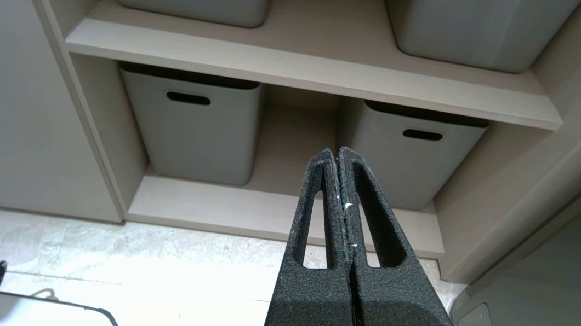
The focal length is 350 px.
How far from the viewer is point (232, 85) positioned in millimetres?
643

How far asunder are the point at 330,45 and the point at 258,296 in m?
0.50

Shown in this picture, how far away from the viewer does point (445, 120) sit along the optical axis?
0.65 m

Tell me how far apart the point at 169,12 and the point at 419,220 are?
69.6 centimetres

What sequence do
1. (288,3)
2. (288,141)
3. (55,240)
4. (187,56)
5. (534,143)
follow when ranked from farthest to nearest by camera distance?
1. (288,141)
2. (55,240)
3. (288,3)
4. (534,143)
5. (187,56)

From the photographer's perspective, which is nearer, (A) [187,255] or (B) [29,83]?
(B) [29,83]

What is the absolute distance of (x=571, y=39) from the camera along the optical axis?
0.52 meters

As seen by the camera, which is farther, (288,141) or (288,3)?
(288,141)

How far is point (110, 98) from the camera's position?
24.72 inches

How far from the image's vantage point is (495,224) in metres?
0.64

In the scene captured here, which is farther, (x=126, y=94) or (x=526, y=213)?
(x=126, y=94)

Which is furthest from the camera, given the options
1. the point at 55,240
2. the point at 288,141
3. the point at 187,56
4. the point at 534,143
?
the point at 288,141

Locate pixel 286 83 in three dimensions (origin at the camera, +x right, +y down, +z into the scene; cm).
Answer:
(-0.4, -11.2, 50.9)

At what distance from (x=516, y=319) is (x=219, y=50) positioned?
24.61 inches

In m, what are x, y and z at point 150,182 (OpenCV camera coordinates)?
(-0.318, 0.046, 0.836)

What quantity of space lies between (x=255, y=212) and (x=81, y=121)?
398mm

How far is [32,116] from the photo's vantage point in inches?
22.11

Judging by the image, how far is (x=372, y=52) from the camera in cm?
57.1

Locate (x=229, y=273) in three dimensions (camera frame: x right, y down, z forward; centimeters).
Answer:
(-12.5, 23.3, 75.5)

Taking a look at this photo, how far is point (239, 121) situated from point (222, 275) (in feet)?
1.06

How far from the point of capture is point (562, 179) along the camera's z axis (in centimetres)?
52.2

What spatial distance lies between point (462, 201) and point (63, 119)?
0.77m

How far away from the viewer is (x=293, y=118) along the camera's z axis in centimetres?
104.2
